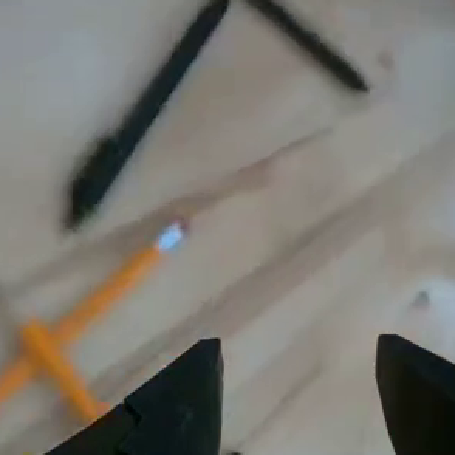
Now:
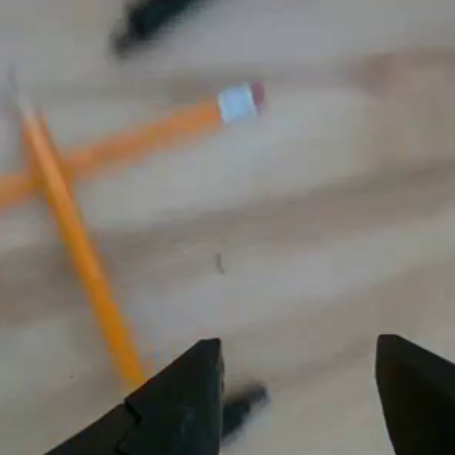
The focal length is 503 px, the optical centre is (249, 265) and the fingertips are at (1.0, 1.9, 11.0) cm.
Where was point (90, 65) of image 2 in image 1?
[49, 248]
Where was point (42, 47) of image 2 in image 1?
[5, 247]
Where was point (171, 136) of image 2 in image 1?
[125, 283]
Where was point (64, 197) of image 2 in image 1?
[61, 366]
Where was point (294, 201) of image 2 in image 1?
[226, 299]
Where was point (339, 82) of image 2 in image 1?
[237, 191]
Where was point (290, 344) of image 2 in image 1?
[249, 409]
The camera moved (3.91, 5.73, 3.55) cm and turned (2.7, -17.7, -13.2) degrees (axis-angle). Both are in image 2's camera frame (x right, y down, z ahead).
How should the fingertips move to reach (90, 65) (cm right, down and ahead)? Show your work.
Match in image 1: (49, 248)
Lens distortion: small
With the camera's turn undone = (49, 248) rotated by (-2.7, 17.7, 13.2) degrees = (219, 247)
Disparity in y = 247 - 65 = 182 px
Pixels from centre = 247 - 265 = -18 px
Depth = (focal length · move down - pixels from centre · move ahead) / disparity = (503 · 5.73 - (-18) · 3.55) / 182 = (2882.19 - (-63.9)) / 182 = 2946.09 / 182 = 16.2 cm
Right of the camera = (x - centre x) · depth / focal length = (90 - 249) · 16.2 / 503 = -5.1 cm
Down from the camera = (y - centre y) · depth / focal length = (65 - 265) · 16.2 / 503 = -6.4 cm
From the fingertips = (right, down, depth) - fingertips = (-5.1, -6.4, 16.2) - (1.0, 1.9, 11.0) = (-6.1, -8.3, 5.2) cm
If I closed now, would that point be between the fingertips? no
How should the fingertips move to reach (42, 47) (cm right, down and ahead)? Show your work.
Match in image 1: (5, 247)
Lens distortion: small
With the camera's turn undone = (5, 247) rotated by (-2.7, 17.7, 13.2) degrees = (183, 238)
Disparity in y = 238 - 47 = 191 px
Pixels from centre = 238 - 265 = -27 px
Depth = (focal length · move down - pixels from centre · move ahead) / disparity = (503 · 5.73 - (-27) · 3.55) / 191 = (2882.19 - (-95.85)) / 191 = 2978.04 / 191 = 15.6 cm
Right of the camera = (x - centre x) · depth / focal length = (42 - 249) · 15.6 / 503 = -6.4 cm
Down from the camera = (y - centre y) · depth / focal length = (47 - 265) · 15.6 / 503 = -6.8 cm
From the fingertips = (right, down, depth) - fingertips = (-6.4, -6.8, 15.6) - (1.0, 1.9, 11.0) = (-7.4, -8.7, 4.6) cm
If I closed now, would that point be between the fingertips? no
